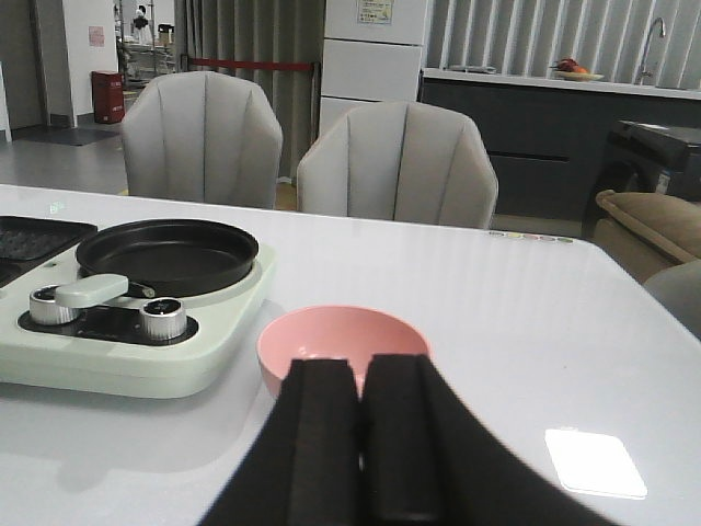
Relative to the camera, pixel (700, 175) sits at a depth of 64.4in.
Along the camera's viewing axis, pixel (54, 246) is 21.9in out.
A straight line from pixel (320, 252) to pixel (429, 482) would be 26.7in long.
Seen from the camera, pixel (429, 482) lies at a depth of 3.1in.
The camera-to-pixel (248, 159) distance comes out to 68.8in.
